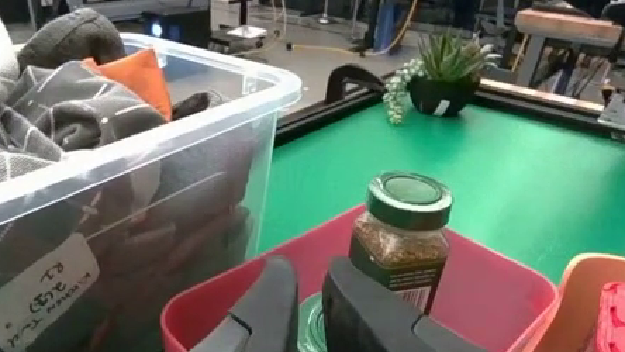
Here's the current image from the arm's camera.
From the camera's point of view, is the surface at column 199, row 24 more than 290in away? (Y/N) N
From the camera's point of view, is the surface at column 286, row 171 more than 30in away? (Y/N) N
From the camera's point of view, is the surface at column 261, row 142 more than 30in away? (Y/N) N
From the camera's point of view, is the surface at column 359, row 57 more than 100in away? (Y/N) Y
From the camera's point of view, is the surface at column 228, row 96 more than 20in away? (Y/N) N
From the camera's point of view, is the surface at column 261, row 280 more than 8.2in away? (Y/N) N
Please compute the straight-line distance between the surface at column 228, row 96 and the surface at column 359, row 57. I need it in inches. Best guess: 152.7in.
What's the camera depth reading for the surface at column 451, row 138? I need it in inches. Close to 24.4in.
